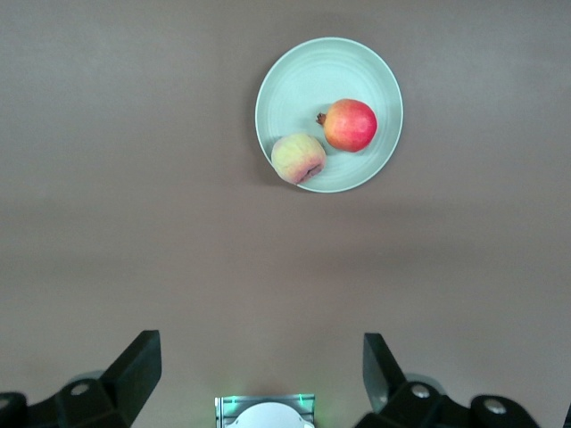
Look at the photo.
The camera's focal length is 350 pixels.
If you measured from the camera, how much farther would pixel (x=305, y=266) be than the green plate at (x=312, y=80)? Report lengths in millimetres. Return JSON.
Answer:
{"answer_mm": 79}
Please report the distance between the lens and pixel (x=74, y=167). Report lengths in millimetres. Return JSON.
Answer:
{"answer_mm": 530}
Say which is more distant from the camera: pixel (x=430, y=150) or pixel (x=117, y=385). Return JSON.
Answer:
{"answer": "pixel (x=430, y=150)"}
Please tell me the depth of pixel (x=456, y=308) as seen from the camera. Report lengths in millimetres. Return JSON.
Answer:
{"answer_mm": 646}
